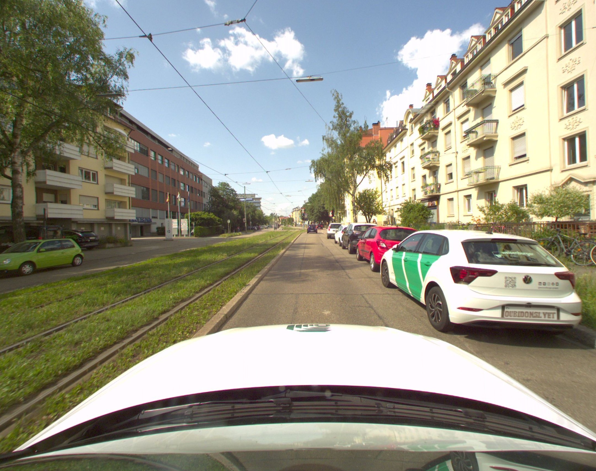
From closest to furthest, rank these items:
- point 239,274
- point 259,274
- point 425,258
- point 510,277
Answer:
point 510,277, point 425,258, point 259,274, point 239,274

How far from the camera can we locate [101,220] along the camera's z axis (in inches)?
1196

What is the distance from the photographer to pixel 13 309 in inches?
218

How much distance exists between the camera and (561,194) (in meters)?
9.80

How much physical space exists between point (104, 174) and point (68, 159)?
4975 millimetres

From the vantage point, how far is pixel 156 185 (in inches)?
2344

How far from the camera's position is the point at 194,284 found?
6821mm

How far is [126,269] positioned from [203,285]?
16.4 feet

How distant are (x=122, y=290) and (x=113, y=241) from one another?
21446mm

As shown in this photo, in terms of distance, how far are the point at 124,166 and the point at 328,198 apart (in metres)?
26.2

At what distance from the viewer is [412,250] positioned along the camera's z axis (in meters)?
5.02

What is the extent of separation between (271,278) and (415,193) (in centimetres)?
3171

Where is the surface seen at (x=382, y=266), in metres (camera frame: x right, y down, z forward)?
(2.14, 0.77, 6.67)

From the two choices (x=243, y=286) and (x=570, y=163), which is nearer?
(x=243, y=286)

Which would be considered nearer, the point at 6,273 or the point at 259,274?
the point at 259,274

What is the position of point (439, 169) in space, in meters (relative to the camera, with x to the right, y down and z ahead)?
(14.74, -6.82, 27.03)

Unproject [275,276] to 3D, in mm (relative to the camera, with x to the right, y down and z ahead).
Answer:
(-629, 1164, 7846)

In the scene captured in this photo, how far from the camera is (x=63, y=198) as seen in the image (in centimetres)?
2661

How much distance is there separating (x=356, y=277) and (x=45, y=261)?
13466 mm

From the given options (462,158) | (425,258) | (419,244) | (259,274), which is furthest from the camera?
(462,158)

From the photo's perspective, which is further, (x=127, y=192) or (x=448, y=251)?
(x=127, y=192)

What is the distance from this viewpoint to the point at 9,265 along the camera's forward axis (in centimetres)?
1079

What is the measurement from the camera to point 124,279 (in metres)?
7.77
